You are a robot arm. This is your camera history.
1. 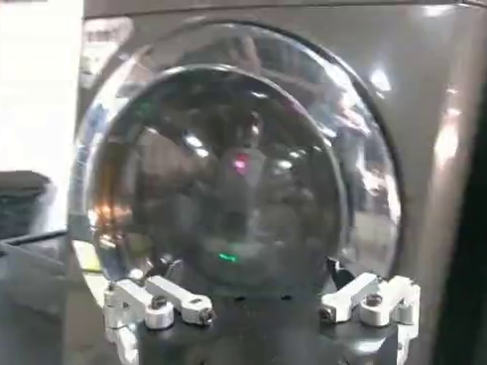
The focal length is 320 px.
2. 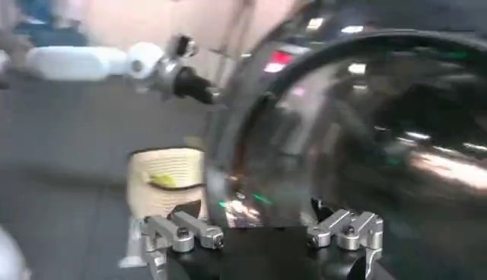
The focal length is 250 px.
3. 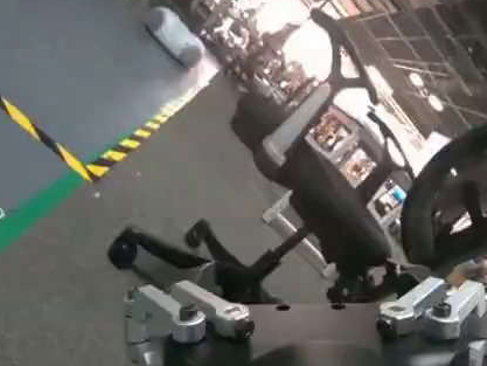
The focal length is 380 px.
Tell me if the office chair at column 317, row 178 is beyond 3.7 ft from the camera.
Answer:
No
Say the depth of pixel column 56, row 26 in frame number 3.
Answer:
5.9 ft
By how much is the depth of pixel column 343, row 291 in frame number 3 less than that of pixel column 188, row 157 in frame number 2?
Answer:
0.9 ft
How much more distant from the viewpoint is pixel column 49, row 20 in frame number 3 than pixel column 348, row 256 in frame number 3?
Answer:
3.1 ft
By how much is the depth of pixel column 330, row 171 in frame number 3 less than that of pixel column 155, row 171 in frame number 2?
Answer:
0.7 ft
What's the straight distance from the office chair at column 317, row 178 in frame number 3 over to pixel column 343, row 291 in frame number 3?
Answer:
0.9 ft
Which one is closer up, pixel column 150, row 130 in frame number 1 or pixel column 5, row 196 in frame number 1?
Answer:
Pixel column 150, row 130 in frame number 1
